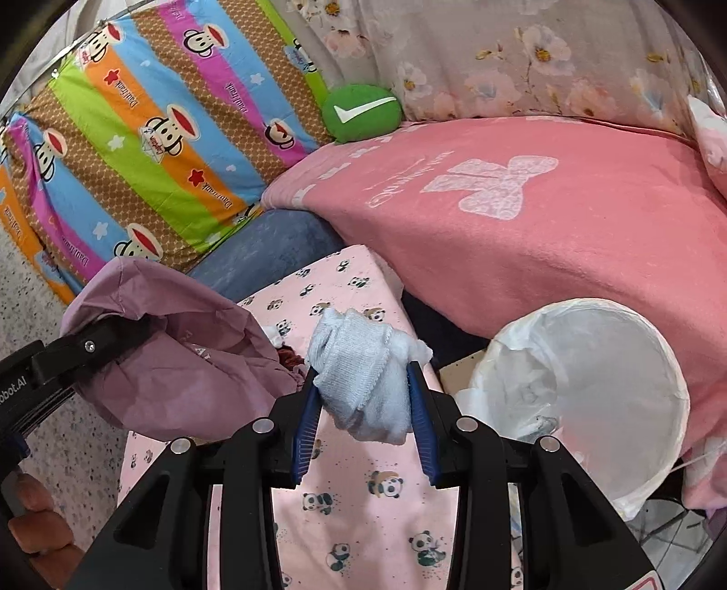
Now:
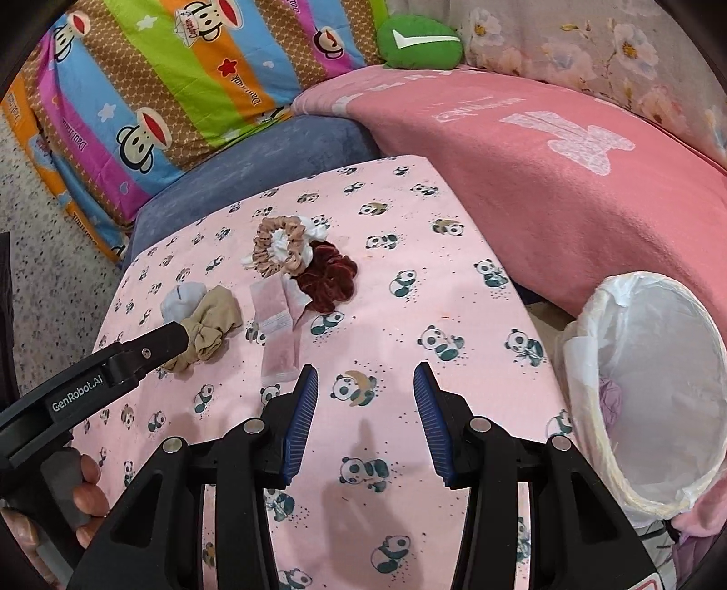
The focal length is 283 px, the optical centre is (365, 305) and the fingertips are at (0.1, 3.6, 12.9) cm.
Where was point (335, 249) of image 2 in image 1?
[291, 351]
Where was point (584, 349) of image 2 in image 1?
[467, 400]
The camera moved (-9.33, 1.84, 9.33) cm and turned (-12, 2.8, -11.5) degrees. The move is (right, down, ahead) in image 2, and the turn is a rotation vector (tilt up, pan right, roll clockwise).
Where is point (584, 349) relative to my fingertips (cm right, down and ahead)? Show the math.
In image 1: (467, 400)
Lens distortion: too large to triangulate
Depth ≈ 15.8 cm
Right of the camera ≈ 15.9 cm
Down from the camera ≈ 3.2 cm
From the fingertips = (right, down, depth) - fingertips = (15.9, 3.2, 15.8) - (0.1, 3.6, 12.9) = (15.8, -0.4, 2.9) cm
If I closed now, would that point be between the fingertips? no
